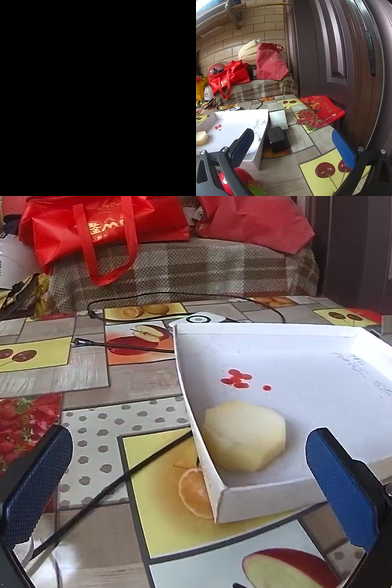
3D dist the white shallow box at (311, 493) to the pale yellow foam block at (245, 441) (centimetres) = 6.2
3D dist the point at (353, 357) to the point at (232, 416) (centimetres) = 27.9
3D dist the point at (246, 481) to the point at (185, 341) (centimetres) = 21.3
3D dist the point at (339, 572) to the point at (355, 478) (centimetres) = 11.4
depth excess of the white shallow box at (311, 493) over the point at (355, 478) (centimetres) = 9.0
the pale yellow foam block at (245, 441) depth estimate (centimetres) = 20.1
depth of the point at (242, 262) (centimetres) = 65.9
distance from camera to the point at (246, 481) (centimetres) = 19.8
